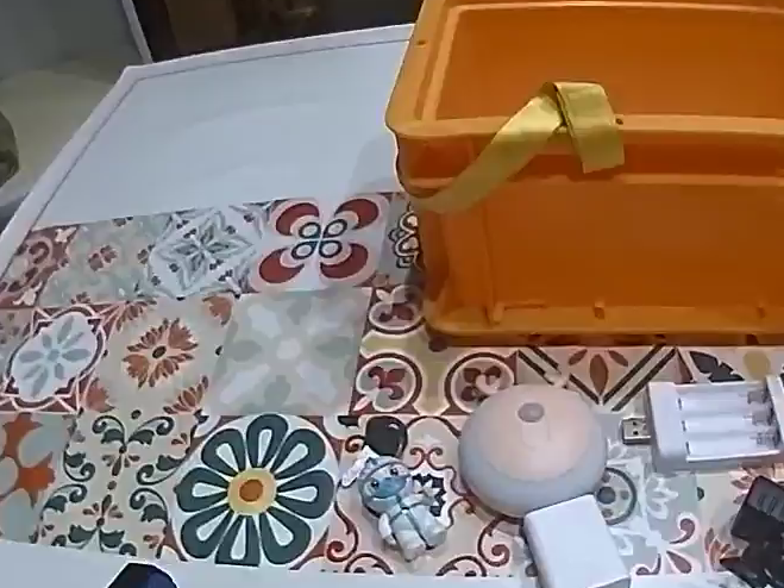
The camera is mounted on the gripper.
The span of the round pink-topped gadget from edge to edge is 7 cm.
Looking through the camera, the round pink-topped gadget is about 34 cm away.
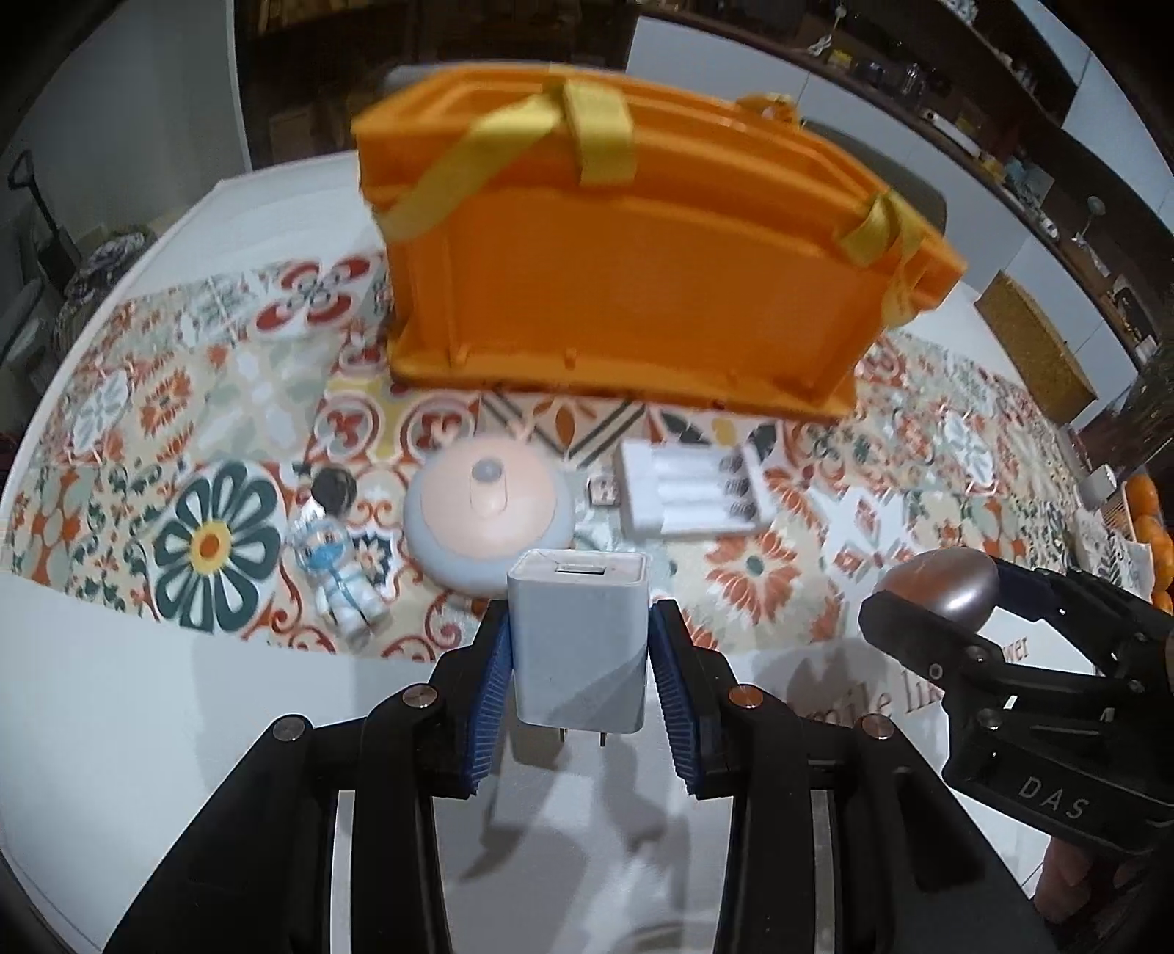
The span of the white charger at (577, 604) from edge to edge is 3 cm.
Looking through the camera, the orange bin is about 16 cm away.
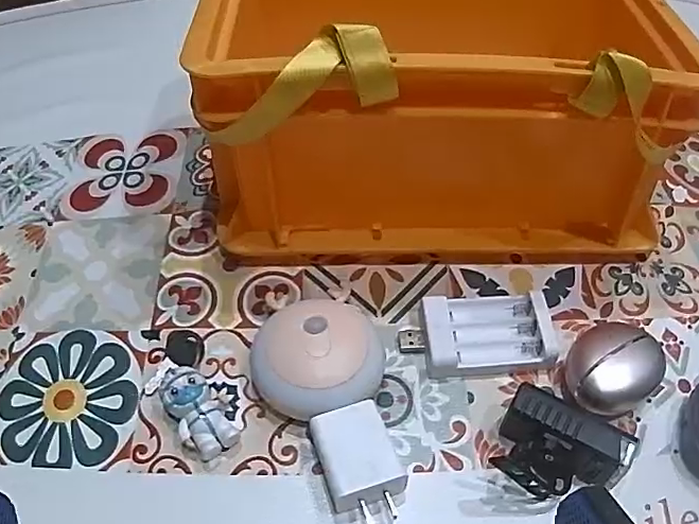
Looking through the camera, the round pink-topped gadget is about 33 cm away.
